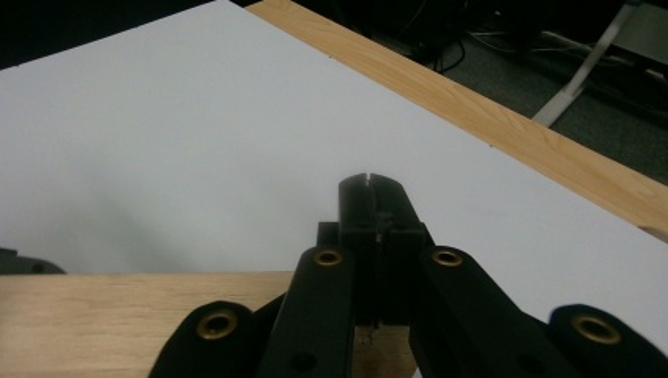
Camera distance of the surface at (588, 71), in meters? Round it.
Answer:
approx. 1.37 meters
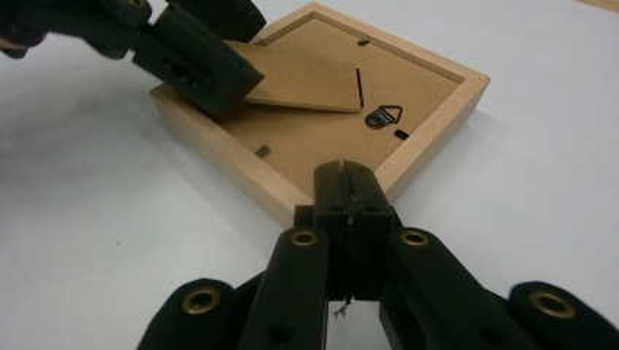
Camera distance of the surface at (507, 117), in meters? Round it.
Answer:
approx. 0.18 meters
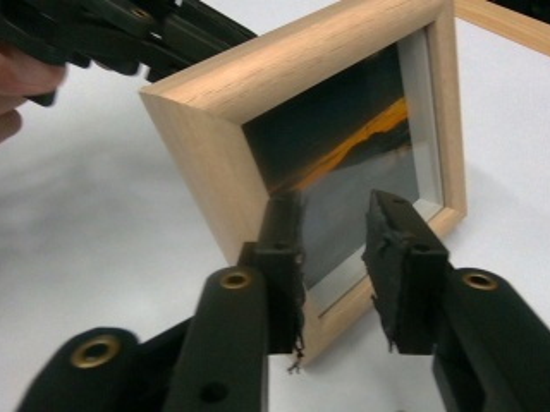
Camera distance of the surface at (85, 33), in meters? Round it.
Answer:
approx. 0.12 meters
